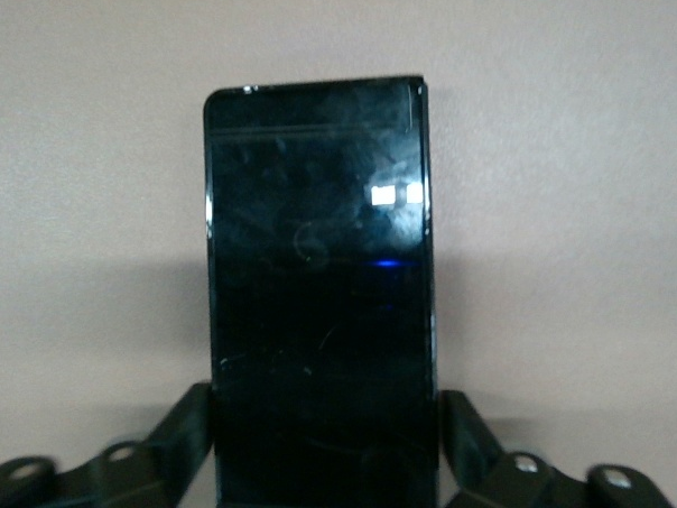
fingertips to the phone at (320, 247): 0.07 m
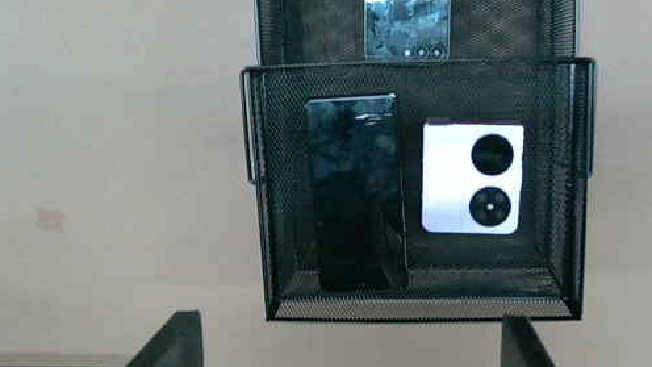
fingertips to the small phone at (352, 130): 0.24 m
